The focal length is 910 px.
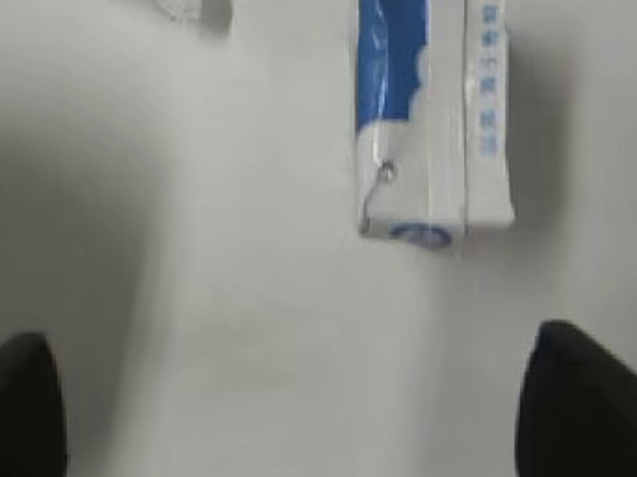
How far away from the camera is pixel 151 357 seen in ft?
0.932

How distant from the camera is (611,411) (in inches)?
3.76

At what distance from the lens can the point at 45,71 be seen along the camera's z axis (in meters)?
0.290

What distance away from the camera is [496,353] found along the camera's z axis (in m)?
0.272

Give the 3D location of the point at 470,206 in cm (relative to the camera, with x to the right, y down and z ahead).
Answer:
(2.9, -0.6, 17.4)

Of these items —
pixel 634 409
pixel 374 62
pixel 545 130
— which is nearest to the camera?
pixel 634 409

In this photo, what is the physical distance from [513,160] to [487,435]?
0.269 ft

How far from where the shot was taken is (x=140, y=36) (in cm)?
28.7

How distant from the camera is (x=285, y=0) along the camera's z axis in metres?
0.283

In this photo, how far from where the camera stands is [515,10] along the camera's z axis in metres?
0.275

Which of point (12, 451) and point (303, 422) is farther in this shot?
point (303, 422)

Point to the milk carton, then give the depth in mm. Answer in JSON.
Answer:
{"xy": [433, 88], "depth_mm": 175}

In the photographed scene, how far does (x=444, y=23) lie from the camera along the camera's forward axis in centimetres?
17.5

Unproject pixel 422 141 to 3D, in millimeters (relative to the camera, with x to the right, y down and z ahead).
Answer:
(20, -19, 175)

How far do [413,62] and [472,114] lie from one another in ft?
0.050

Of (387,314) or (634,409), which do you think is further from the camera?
(387,314)

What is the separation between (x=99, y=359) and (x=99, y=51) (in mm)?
98

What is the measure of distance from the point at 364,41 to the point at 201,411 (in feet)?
0.484
